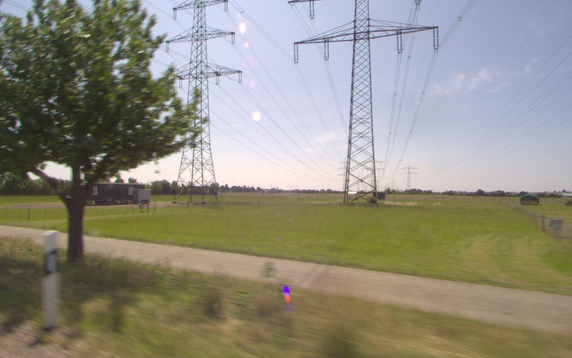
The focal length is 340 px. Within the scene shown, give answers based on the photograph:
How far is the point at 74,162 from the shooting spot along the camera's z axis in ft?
22.8

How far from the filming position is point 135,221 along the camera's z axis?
933 inches

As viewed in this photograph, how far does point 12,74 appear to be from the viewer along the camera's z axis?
6.16 m

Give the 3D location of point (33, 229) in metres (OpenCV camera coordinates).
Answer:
(-14.72, 2.81, 19.26)

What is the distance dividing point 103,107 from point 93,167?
4.45 metres

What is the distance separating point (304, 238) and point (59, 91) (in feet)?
40.2

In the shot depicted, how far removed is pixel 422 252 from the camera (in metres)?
13.8

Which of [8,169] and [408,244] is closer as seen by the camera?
[8,169]

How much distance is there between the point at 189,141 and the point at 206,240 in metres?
7.91

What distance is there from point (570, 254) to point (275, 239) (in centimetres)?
1142

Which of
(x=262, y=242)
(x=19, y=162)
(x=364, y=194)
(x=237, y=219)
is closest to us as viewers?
(x=19, y=162)

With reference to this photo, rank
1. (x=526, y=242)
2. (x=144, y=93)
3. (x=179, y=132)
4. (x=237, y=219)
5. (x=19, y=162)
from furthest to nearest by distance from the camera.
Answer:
(x=237, y=219), (x=526, y=242), (x=179, y=132), (x=144, y=93), (x=19, y=162)

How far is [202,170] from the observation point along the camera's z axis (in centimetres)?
6091

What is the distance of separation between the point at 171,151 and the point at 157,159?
0.84 m

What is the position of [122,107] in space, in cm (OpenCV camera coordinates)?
(-354, -148, 725)

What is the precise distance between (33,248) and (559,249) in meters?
19.3

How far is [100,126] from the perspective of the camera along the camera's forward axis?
688 cm

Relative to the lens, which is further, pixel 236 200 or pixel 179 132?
pixel 236 200

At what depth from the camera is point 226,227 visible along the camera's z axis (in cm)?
2118

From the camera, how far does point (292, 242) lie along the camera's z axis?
50.1 ft

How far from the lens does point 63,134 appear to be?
778 centimetres

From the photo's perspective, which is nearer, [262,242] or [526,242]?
[262,242]

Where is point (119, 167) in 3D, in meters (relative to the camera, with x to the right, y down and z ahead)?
(-4.74, -0.31, 9.52)
